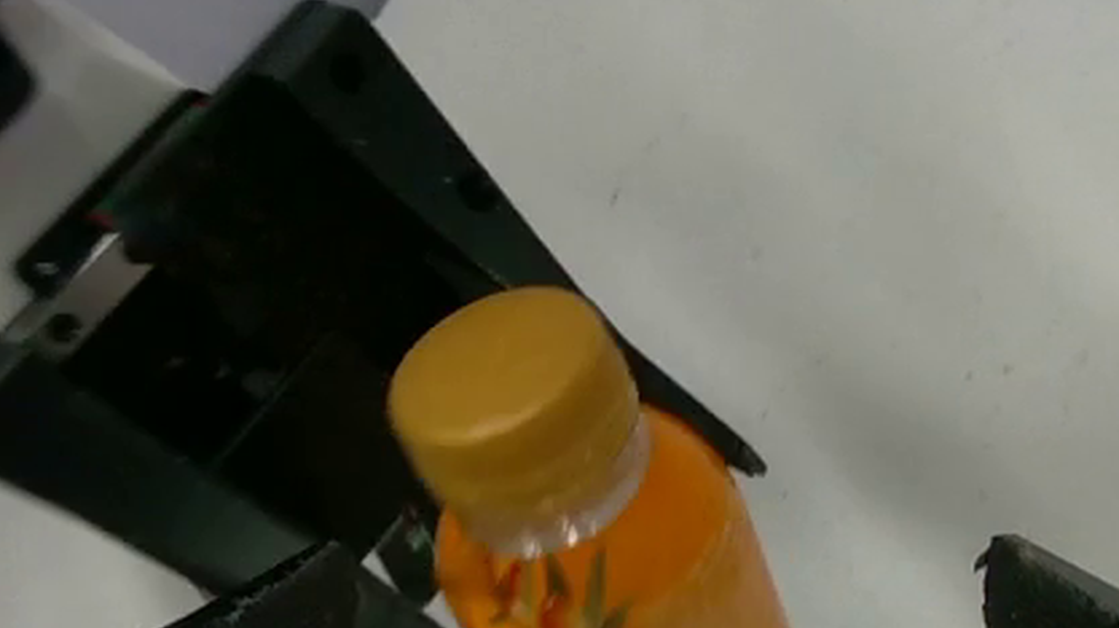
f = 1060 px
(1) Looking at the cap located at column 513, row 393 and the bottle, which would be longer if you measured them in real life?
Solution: the bottle
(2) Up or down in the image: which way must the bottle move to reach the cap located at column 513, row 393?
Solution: up
